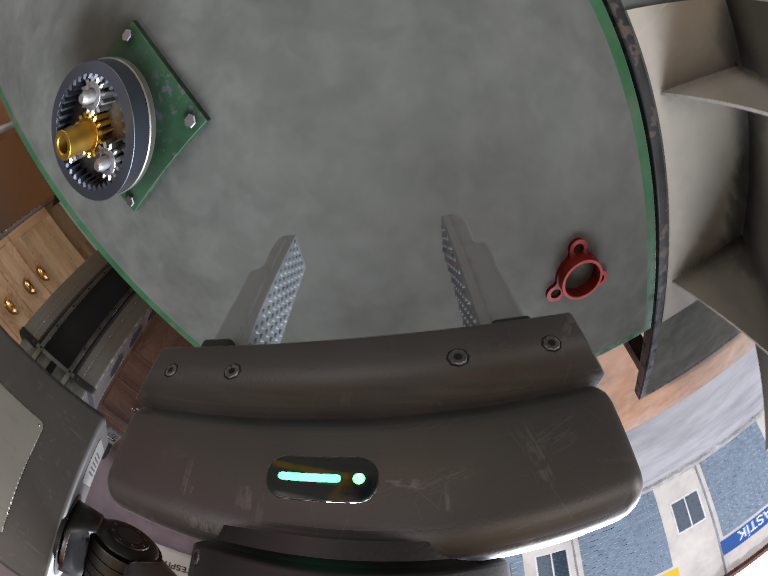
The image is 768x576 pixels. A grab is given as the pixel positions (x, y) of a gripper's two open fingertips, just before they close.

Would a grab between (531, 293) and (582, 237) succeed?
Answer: No

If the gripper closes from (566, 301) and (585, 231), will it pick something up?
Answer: Yes

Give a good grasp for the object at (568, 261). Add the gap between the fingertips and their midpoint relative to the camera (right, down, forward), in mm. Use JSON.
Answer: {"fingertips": [[562, 304], [594, 236]], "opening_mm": 90, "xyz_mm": [209, -17, 287]}

